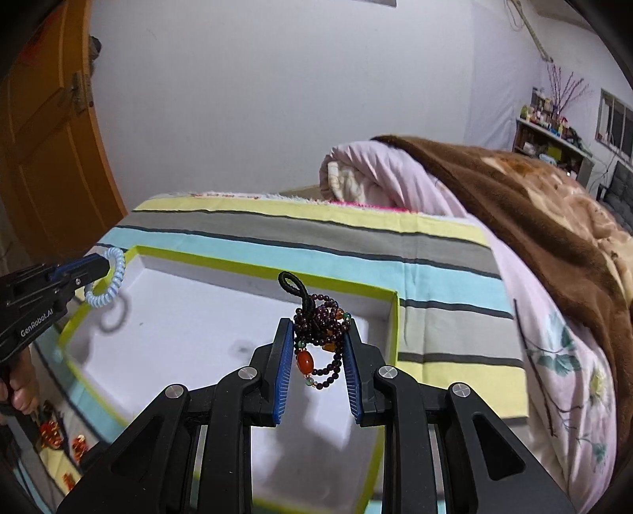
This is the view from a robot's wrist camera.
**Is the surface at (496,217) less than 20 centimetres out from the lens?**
no

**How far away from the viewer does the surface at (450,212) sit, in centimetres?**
35.5 centimetres

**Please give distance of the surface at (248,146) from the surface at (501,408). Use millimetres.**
1271 millimetres

